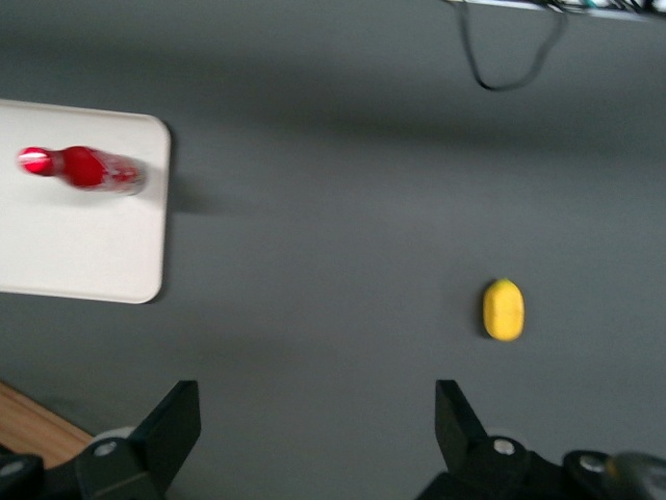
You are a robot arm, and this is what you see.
[request] Roughly how far is pixel (492, 51) from pixel (464, 319) in the actual scene? Answer in a sentence.
[reply] The distance separating pixel (492, 51) and pixel (464, 319) is roughly 389 mm.
[request] what depth is the tray at
Answer in a sentence.
[reply] The camera depth at the tray is 570 mm.
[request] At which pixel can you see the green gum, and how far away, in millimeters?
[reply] I can't see the green gum here.
